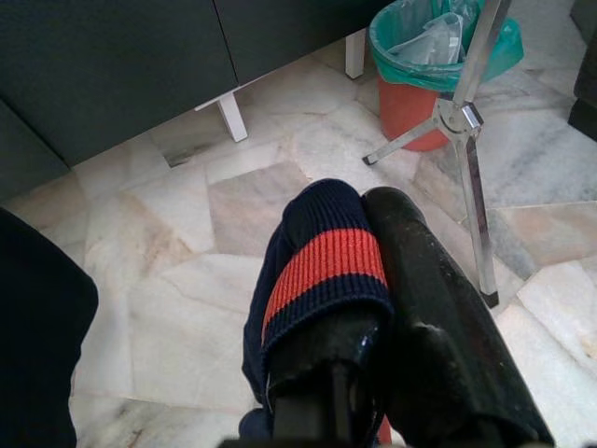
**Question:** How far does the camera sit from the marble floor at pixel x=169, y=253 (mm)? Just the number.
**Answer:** 820

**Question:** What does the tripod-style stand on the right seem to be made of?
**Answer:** Shiny metal

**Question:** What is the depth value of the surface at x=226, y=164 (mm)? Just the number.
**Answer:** 929

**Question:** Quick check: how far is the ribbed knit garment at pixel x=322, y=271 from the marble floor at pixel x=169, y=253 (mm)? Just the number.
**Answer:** 816

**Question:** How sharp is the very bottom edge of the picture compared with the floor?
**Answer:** It's blurrier

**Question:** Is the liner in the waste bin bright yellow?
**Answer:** No, it's green or teal

